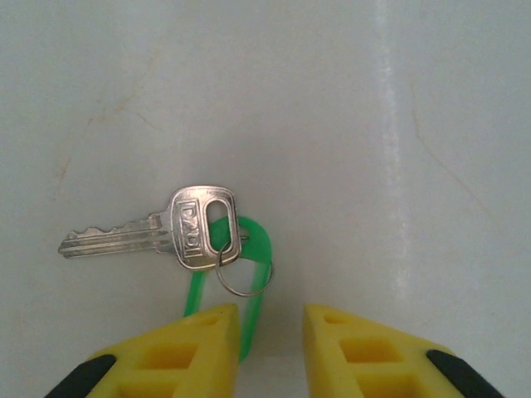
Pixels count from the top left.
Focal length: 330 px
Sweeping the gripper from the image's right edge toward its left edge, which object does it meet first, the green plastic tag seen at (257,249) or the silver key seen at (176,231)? the green plastic tag
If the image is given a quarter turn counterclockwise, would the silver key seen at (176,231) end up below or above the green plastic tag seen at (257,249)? below
